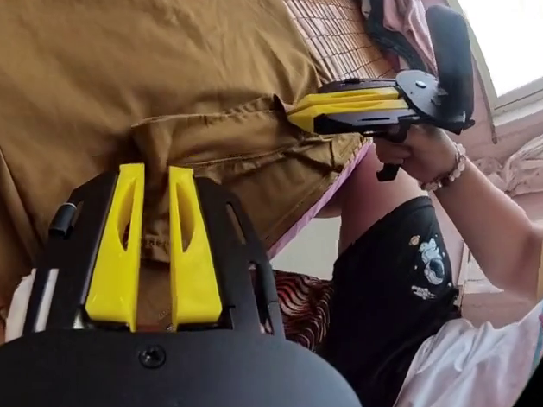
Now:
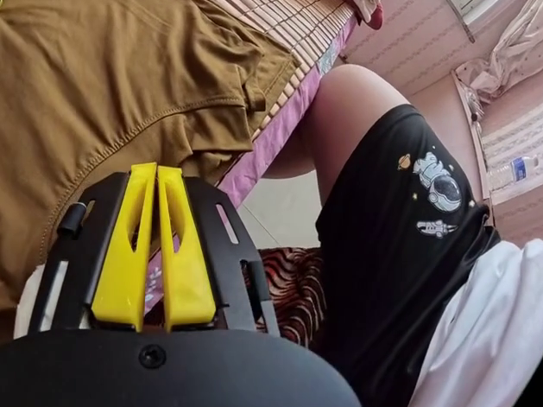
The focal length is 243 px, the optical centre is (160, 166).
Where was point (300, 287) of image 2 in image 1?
[314, 307]
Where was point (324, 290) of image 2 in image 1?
[329, 312]
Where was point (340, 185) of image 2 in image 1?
[362, 241]
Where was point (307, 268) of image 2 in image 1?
[322, 294]
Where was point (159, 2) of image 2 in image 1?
[283, 52]
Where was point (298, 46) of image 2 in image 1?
hidden
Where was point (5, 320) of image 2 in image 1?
hidden
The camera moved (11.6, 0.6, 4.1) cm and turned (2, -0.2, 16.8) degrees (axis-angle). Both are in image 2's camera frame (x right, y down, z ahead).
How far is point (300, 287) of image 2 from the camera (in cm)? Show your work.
Same point in image 1: (314, 307)
Lens distortion: too large to triangulate
Depth ~ 22.0 cm
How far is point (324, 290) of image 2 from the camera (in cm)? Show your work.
Same point in image 1: (329, 312)
Lens distortion: too large to triangulate
Depth ~ 20.8 cm
